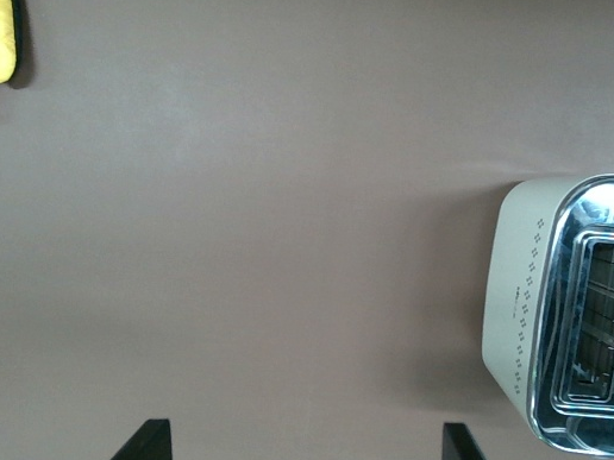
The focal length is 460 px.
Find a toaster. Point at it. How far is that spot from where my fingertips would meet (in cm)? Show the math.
Where the fingertips would meet: at (310, 432), depth ≈ 16.4 cm
Toaster: at (601, 310), depth ≈ 41.9 cm
Forward = object depth - fingertip depth = 41.9 - 16.4 = 25.5 cm
Right of the fingertips ≈ 24.9 cm
Down from the fingertips ≈ -1.7 cm
Straight-line distance = sqrt(forward^2 + right^2 + down^2) = sqrt(25.5^2 + 24.9^2 + (-1.7)^2) = 35.7 cm
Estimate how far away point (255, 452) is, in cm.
61.1
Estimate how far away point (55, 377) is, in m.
0.603
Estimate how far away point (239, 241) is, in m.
0.567
